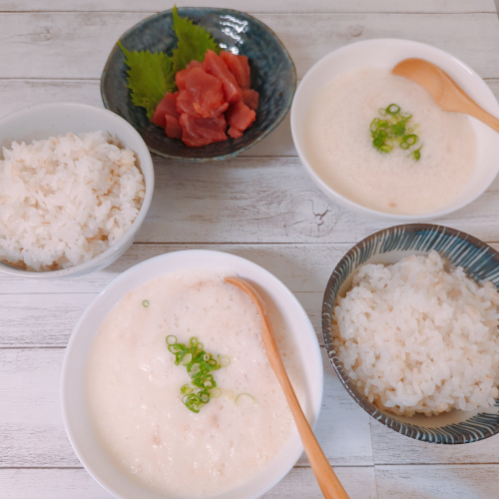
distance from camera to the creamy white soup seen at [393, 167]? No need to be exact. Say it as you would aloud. forty-six centimetres
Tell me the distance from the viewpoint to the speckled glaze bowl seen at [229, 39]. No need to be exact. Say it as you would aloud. fifty centimetres
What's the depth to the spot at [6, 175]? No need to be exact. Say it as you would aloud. forty-three centimetres
